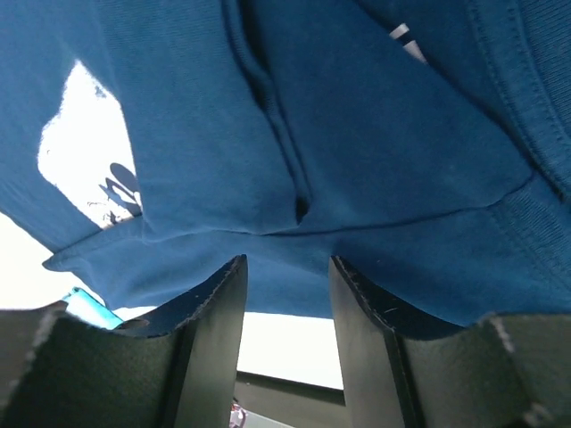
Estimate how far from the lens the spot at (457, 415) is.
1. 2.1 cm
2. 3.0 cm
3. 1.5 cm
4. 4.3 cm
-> 4
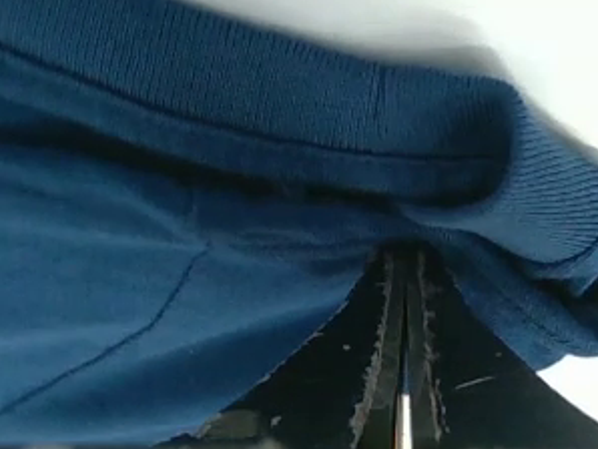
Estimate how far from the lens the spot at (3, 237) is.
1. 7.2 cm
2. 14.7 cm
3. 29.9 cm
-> 2
